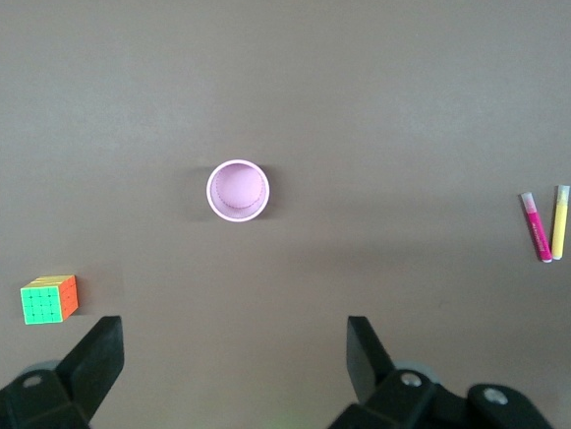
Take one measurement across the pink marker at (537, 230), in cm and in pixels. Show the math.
Actual size ~ 13.0 cm
Edges: (525, 193), (548, 262)
Size in pixels = sqrt((548 - 525)**2 + (262 - 193)**2) = 73 px
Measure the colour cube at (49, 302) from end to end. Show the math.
Actual size ~ 7.3 cm
Edges: (47, 277), (51, 322)
Size in pixels = sqrt((51 - 47)**2 + (322 - 277)**2) = 45 px
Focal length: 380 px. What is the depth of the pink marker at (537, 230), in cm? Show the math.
Distance = focal length * actual size / size in pixels = 380 * 13.0 / 73 = 67.7 cm
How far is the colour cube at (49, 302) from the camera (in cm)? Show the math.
Distance = focal length * actual size / size in pixels = 380 * 7.3 / 45 = 61.6 cm
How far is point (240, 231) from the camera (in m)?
0.65
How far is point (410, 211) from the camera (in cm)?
65.9
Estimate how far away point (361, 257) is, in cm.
66.5
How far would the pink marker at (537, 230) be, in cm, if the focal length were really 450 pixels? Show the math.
Distance = focal length * actual size / size in pixels = 450 * 13.0 / 73 = 80.1 cm
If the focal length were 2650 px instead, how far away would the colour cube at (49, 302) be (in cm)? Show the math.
Distance = focal length * actual size / size in pixels = 2650 * 7.3 / 45 = 429.9 cm
